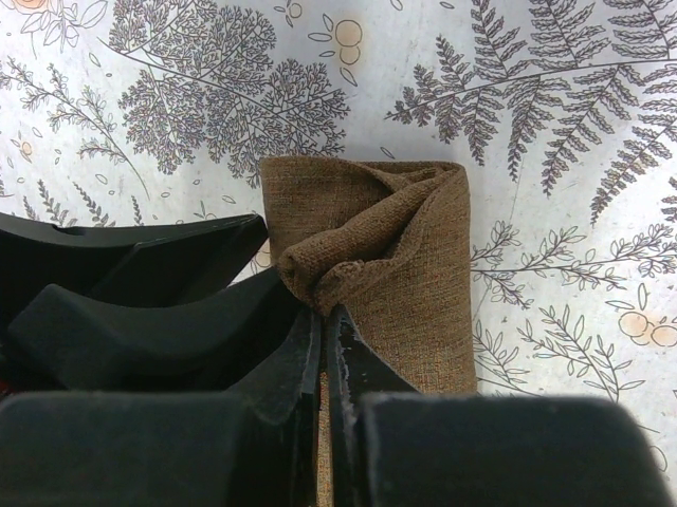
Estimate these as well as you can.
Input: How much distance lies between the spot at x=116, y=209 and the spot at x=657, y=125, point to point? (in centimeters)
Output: 24.2
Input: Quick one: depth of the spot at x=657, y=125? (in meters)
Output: 0.147
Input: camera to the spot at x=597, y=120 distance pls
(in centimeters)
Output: 15.3
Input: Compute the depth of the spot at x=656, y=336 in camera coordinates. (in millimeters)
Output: 162
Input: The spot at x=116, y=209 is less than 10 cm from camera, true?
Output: No.
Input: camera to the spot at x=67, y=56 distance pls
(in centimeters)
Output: 23.0
